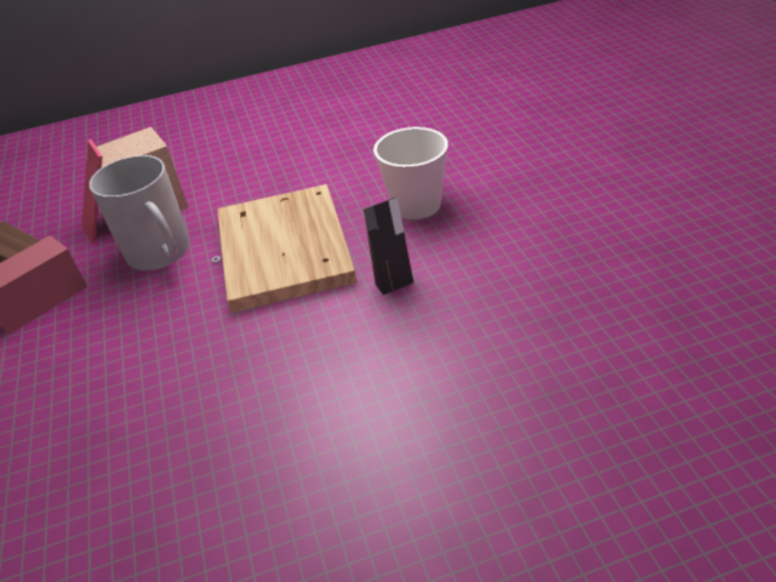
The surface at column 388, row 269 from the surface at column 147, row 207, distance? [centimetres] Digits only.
29.2

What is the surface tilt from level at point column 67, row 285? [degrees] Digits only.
90

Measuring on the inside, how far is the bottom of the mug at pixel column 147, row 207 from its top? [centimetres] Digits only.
10.9

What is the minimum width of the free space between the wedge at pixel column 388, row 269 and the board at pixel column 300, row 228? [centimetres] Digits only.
2.2

